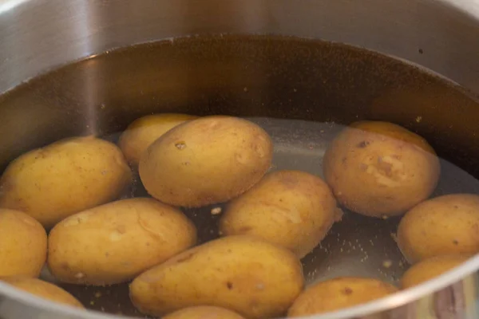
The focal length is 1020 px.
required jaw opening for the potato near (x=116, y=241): 38 millimeters.
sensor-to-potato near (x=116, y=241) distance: 493 millimeters.
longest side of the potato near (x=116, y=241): 72 millimeters.
